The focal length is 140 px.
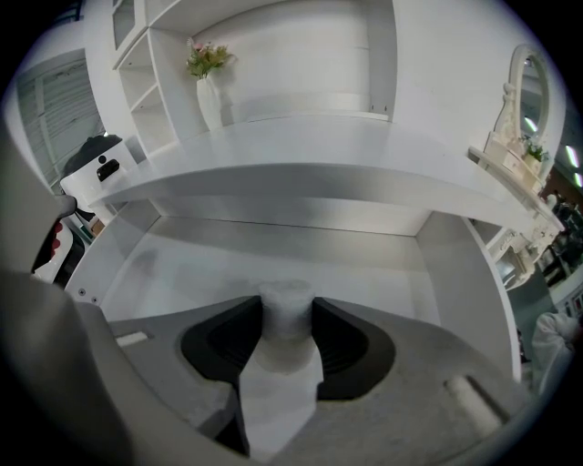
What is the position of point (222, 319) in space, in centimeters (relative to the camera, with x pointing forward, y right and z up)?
(6.0, -3.4, -4.5)

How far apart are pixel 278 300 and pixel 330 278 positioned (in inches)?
3.24

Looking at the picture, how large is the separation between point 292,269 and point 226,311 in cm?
10.3

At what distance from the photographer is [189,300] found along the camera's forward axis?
5.74 inches

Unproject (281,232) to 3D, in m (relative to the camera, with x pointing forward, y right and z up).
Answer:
(0.204, -0.010, -0.002)

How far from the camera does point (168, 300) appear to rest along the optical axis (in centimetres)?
14.5

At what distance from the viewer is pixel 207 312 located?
6.3 cm

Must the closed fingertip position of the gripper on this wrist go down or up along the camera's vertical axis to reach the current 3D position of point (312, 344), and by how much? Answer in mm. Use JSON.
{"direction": "down", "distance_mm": 38}

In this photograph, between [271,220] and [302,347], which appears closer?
[302,347]

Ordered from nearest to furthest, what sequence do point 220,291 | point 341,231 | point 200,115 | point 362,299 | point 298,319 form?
point 298,319 → point 362,299 → point 220,291 → point 341,231 → point 200,115

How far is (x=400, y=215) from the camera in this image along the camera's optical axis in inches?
6.01

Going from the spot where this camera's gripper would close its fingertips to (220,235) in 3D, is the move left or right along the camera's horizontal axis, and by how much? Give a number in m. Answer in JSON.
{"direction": "left", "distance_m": 0.104}

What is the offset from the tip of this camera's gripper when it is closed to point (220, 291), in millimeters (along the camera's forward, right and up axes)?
(46, -76, -22)

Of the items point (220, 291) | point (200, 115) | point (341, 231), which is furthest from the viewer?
point (200, 115)

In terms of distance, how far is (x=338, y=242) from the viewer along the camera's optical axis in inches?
7.12

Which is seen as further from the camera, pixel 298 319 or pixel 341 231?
pixel 341 231

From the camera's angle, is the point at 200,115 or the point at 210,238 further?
the point at 200,115

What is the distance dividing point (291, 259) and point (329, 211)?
8.0cm

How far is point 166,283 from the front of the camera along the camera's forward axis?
162mm

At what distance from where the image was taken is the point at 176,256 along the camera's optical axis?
0.194m

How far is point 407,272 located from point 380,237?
61 millimetres

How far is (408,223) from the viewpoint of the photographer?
0.157 metres

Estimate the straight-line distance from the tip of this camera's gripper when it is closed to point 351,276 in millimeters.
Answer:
90

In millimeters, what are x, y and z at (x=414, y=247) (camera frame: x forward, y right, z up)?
(157, 182, -23)

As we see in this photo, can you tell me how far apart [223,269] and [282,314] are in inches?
4.73

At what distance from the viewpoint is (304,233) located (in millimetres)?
198

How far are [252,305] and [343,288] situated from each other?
0.102 meters
